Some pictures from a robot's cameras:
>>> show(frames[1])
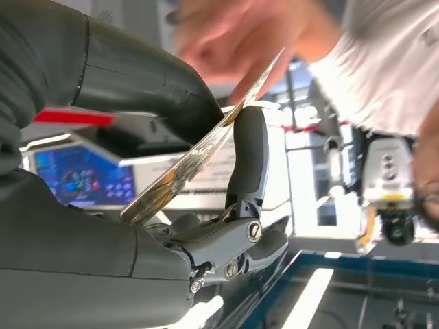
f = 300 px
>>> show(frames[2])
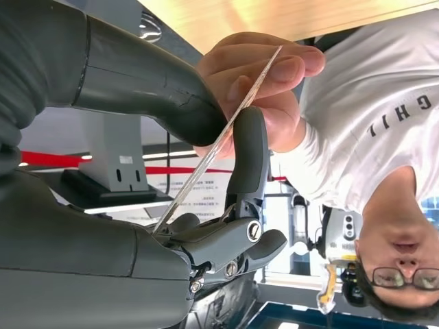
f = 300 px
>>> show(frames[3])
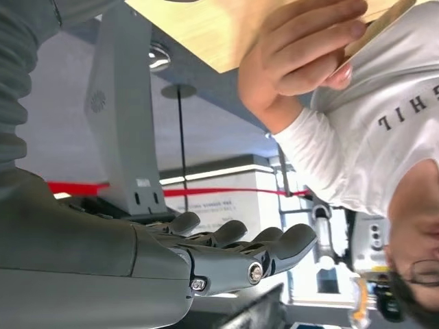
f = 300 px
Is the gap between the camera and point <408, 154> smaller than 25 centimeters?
No
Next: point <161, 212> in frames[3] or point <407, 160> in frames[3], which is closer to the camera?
Point <407, 160> in frames[3]
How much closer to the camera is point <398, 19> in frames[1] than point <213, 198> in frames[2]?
524.1 centimeters
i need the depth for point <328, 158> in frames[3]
62.5 centimeters
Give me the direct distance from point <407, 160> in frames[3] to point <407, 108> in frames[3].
11.0 centimeters
